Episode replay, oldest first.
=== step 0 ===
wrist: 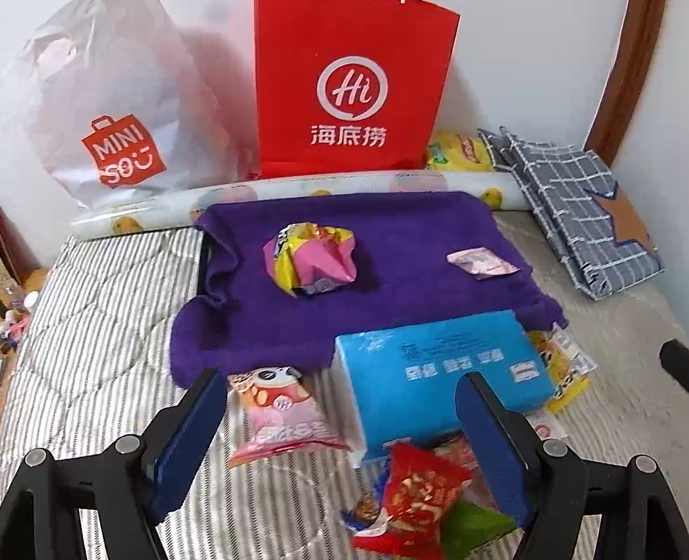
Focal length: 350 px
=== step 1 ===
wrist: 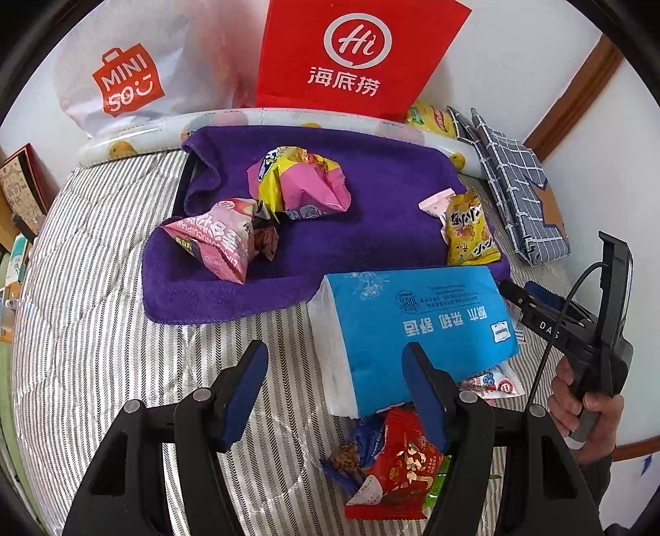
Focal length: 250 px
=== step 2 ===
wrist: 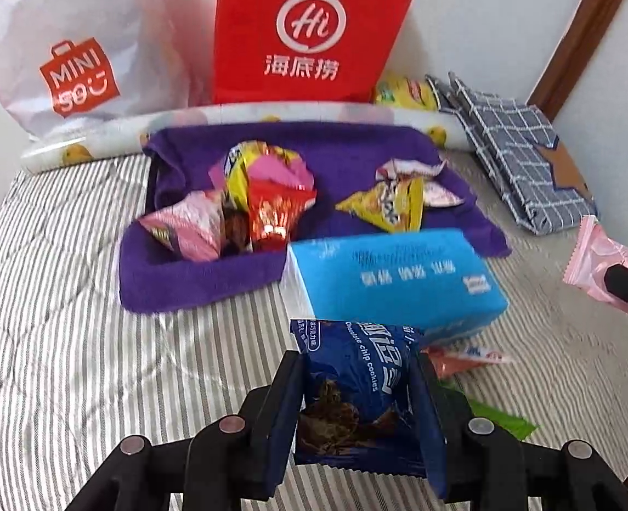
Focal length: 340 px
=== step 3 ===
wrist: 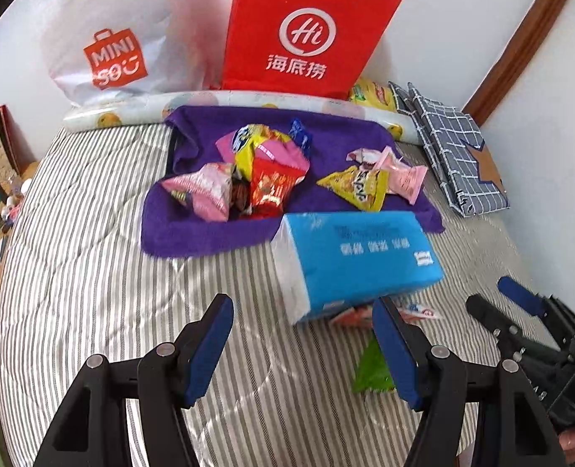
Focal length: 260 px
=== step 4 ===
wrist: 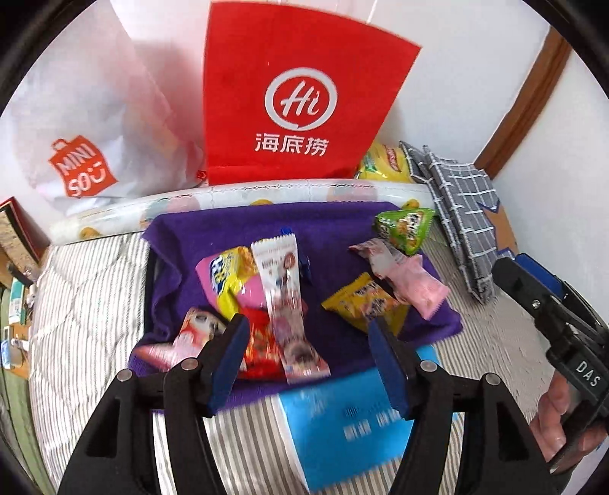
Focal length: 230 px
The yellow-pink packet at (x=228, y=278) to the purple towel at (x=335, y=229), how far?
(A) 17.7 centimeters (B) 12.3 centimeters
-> A
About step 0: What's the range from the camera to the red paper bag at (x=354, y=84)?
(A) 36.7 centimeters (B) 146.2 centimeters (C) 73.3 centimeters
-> A
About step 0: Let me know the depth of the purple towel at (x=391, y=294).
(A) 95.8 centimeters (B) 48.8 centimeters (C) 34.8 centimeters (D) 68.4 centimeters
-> C
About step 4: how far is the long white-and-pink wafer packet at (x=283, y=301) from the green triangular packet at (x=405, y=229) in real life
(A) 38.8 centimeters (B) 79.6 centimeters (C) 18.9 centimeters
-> C
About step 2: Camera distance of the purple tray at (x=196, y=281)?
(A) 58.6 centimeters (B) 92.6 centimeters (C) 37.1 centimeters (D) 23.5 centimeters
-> D
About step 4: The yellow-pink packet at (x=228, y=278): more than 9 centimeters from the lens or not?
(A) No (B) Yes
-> B
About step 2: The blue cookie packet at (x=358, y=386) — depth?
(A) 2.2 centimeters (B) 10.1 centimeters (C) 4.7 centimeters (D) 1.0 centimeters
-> B
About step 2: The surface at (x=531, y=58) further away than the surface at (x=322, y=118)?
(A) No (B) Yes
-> B
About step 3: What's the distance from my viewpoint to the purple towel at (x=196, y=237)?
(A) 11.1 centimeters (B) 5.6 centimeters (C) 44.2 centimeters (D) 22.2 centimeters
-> D
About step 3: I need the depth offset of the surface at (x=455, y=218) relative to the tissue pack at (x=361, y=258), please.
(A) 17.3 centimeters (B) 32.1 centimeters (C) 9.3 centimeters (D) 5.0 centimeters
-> A
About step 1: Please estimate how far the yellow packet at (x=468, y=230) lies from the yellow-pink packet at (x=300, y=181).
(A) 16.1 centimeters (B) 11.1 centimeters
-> A
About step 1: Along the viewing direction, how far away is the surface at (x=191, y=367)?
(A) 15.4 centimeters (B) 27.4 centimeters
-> A
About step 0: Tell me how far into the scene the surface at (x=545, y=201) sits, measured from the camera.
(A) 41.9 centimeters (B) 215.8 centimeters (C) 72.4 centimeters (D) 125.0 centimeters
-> A
